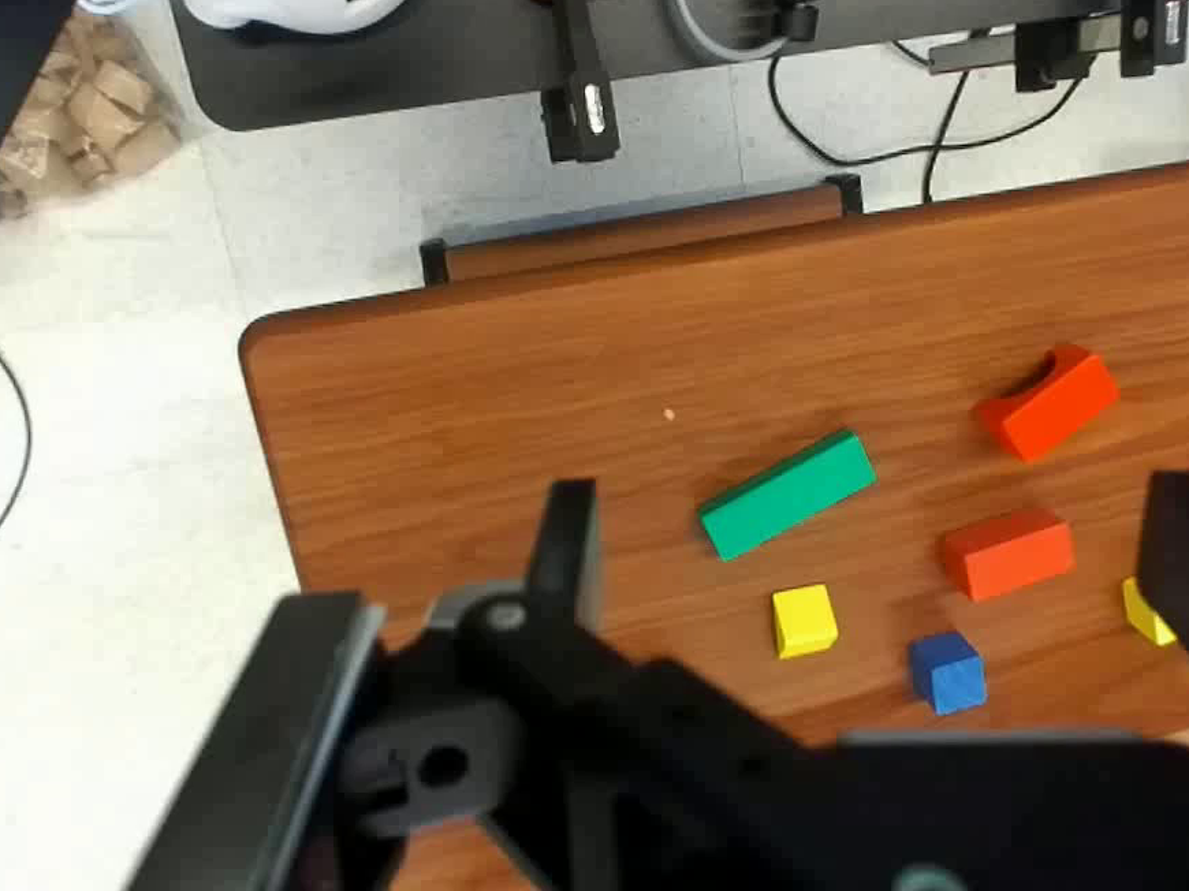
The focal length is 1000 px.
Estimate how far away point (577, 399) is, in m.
0.500
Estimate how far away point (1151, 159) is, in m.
1.358
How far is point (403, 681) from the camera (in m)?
0.113
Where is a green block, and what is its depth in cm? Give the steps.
Position in the image: (823, 476)
Edges: (708, 536), (863, 452)
Size in the image = √((863 - 708)² + (536 - 452)²) = 176 px
Actual size ≈ 9.3 cm
Depth = focal length · actual size / size in the image = 1000 · 9.3 / 176 = 52.8 cm
